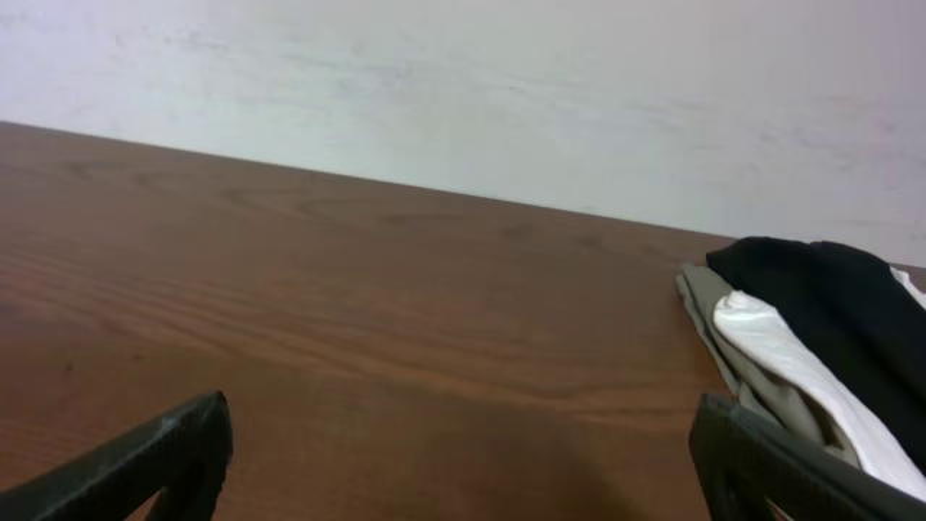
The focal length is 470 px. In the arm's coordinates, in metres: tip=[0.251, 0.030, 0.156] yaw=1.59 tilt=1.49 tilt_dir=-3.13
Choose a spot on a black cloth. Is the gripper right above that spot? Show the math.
Black cloth: at (854, 316)
Going straight down, the gripper lands: below the picture
Error right in the picture: about 0.325 m
Error up in the picture: about 0.236 m
Picture right, in the arm's axes = (cos(yaw), sin(yaw)) = (cos(1.59), sin(1.59)) = (-0.019, 1.000)
Picture up, in the arm's axes = (-sin(yaw), cos(yaw)) = (-1.000, -0.019)
Move = error right * picture right + error up * picture up = 0.325 * (-0.019, 1.000) + 0.236 * (-1.000, -0.019) = (-0.242, 0.321) m
New position = tip + move = (0.251, 0.030) + (-0.242, 0.321) = (0.009, 0.351) m
Length of the move = sqrt((-0.242)^2 + 0.321^2) = 0.402 m
Lined up (within 0.02 m)? 0.402 >= 0.02, so no
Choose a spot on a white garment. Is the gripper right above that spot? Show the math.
White garment: at (750, 324)
Going straight down, the gripper lands: below the picture
Error right in the picture: about 0.246 m
Error up in the picture: about 0.237 m
Picture right, in the arm's axes = (cos(yaw), sin(yaw)) = (cos(1.59), sin(1.59)) = (-0.019, 1.000)
Picture up, in the arm's axes = (-sin(yaw), cos(yaw)) = (-1.000, -0.019)
Move = error right * picture right + error up * picture up = 0.246 * (-0.019, 1.000) + 0.237 * (-1.000, -0.019) = (-0.242, 0.241) m
New position = tip + move = (0.251, 0.030) + (-0.242, 0.241) = (0.009, 0.271) m
Length of the move = sqrt((-0.242)^2 + 0.241^2) = 0.342 m
Lined up (within 0.02 m)? 0.342 >= 0.02, so no
